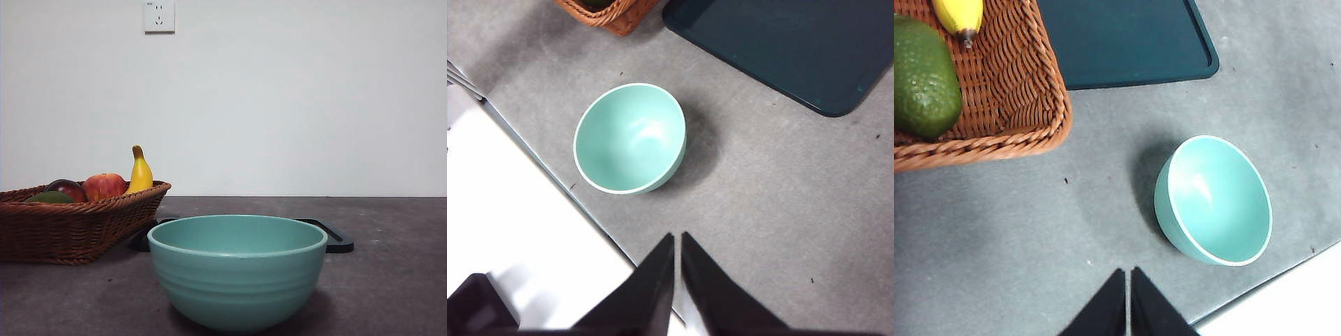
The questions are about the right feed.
**How far in front of the tool tip does the banana at <958, 2> sit along the approach axis, ignoring sideways offset?
A. 100.6 centimetres
B. 21.2 centimetres
C. 46.2 centimetres**
B

**How much lateral travel brings the tool tip in line with the banana at <958, 2>?
A. left: 12.6 centimetres
B. right: 12.6 centimetres**
A

**From the hand camera, give the banana at <958, 2>'s vertical offset from the gripper centerline.
A. up: 9.5 centimetres
B. down: 9.5 centimetres**
A

